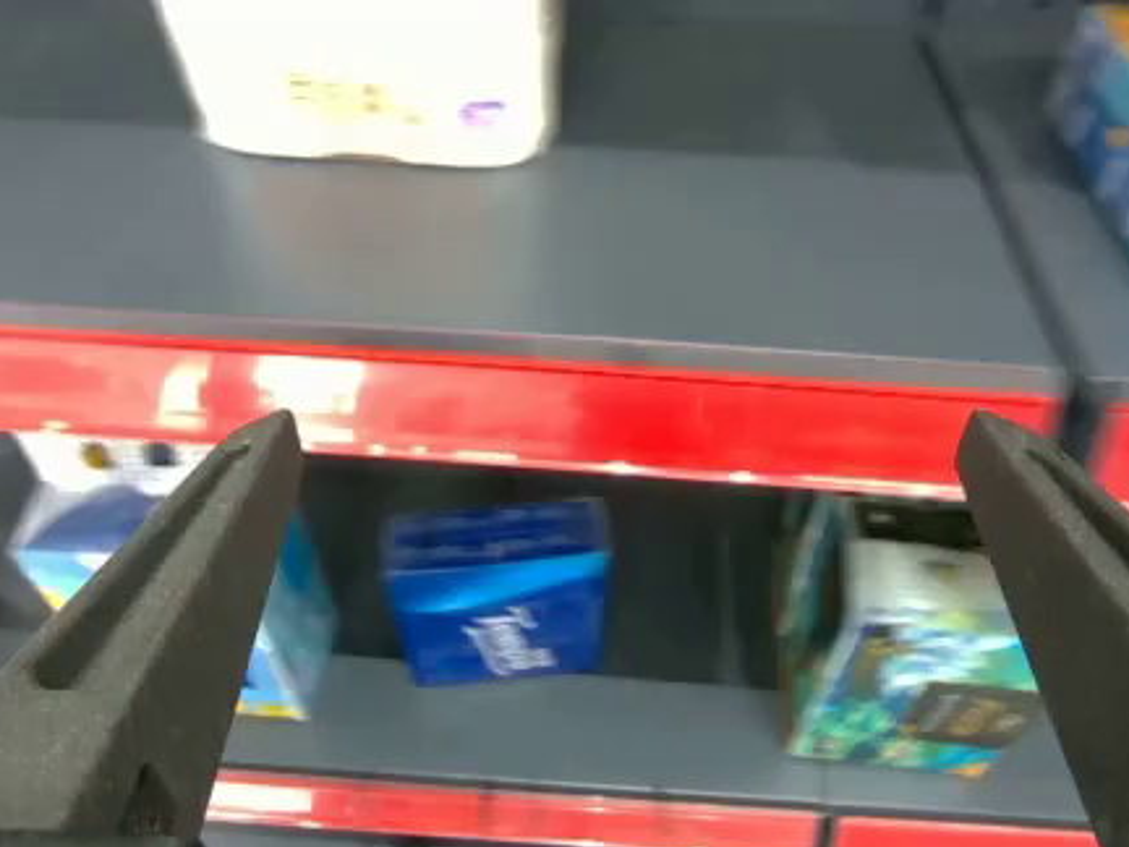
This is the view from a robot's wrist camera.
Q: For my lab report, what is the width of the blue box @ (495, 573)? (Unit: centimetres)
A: 15.0 cm.
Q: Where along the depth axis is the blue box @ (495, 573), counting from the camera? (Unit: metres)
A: 0.579 m.
